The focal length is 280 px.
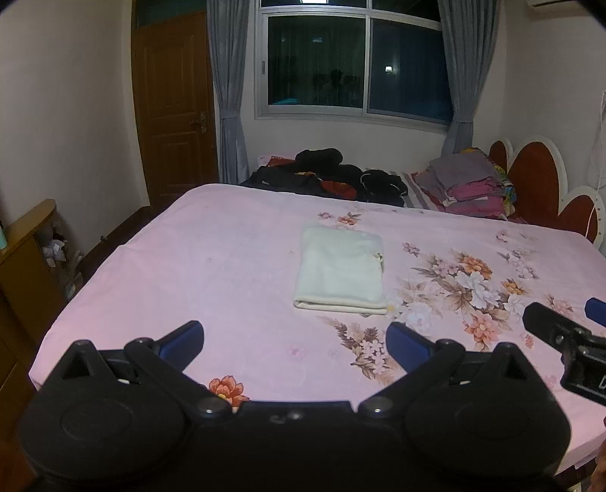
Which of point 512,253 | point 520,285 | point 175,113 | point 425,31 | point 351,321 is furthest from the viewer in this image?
point 175,113

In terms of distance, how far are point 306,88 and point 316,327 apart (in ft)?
7.007

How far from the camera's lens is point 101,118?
1.814 metres

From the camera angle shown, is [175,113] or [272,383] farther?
[175,113]

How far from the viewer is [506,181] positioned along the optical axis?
4.879 ft

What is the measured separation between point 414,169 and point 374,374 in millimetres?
2174

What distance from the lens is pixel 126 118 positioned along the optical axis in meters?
2.123

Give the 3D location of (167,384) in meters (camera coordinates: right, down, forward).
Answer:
(-0.035, 0.035, 0.066)

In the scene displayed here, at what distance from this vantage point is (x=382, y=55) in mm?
1749

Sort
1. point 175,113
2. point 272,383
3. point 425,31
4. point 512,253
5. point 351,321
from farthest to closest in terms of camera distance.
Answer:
point 175,113
point 425,31
point 512,253
point 351,321
point 272,383

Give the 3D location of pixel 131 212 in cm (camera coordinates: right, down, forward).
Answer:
(-168.2, -46.2, 251.7)

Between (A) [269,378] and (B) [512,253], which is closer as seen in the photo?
(A) [269,378]

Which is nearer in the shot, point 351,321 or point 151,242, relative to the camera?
point 351,321

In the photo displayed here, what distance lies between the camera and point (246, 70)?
74.24 inches

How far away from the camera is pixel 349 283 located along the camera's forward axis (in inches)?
21.54

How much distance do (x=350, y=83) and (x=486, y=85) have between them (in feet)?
3.935

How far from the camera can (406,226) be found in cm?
80.9

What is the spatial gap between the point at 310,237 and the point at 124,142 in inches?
99.58

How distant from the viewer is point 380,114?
2.012 m

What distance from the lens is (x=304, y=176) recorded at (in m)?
1.571

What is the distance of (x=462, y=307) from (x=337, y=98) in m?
2.056

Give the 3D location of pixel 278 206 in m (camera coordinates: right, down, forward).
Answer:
(-0.056, -0.161, 0.880)

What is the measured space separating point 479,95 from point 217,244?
233.6 cm
